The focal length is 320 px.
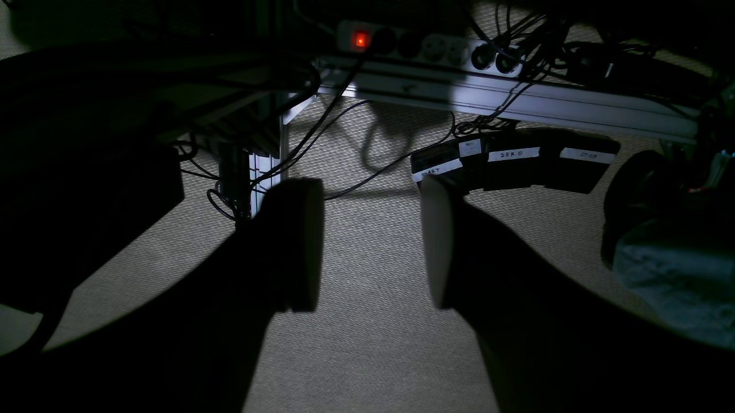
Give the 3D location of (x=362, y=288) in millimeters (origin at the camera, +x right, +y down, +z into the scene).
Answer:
(-15, 190, 731)

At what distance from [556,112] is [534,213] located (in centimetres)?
25.1

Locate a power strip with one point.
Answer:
(425,48)

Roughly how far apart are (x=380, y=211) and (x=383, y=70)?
0.273 meters

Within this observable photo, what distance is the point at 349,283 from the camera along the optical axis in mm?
724

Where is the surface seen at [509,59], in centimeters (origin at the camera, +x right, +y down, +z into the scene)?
(20.8, -21.8, 46.4)

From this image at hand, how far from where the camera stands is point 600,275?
75.6cm

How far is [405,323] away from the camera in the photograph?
78.1 cm

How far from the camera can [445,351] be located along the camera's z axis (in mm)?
834

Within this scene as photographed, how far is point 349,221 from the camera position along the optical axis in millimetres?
652

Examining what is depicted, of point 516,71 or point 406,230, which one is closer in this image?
point 516,71

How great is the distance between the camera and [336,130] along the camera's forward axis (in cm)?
57.6

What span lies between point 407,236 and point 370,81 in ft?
1.060

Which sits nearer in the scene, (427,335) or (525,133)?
(525,133)

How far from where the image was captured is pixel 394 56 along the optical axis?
47.0 cm

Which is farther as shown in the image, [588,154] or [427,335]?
[427,335]

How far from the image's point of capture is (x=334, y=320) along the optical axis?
77.4 centimetres

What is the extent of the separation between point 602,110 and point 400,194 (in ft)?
1.166
